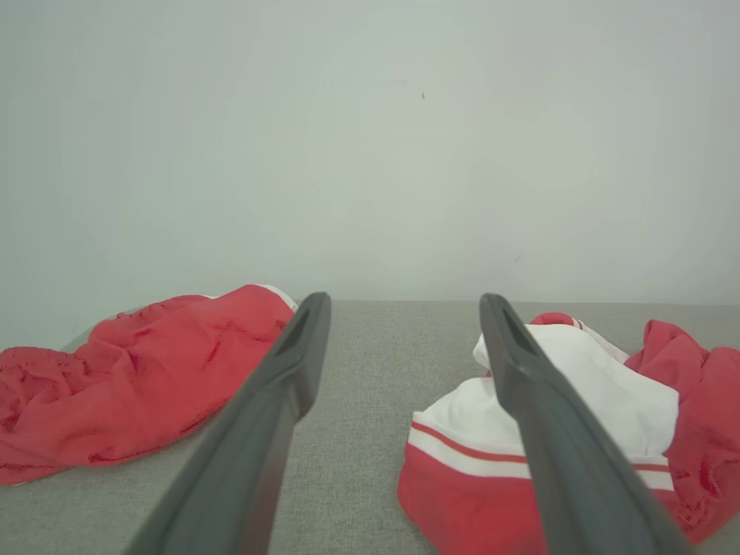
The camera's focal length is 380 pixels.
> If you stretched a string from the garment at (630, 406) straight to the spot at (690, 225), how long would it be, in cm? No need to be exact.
~59cm.
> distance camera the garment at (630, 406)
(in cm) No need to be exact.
~21cm.
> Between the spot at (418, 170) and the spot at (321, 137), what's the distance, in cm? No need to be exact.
~15cm.
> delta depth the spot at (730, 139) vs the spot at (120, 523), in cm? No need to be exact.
~35cm.
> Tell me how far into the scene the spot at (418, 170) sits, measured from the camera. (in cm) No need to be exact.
~58cm.
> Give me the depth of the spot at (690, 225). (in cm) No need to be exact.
~61cm.
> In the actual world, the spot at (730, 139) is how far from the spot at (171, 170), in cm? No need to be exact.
~88cm.
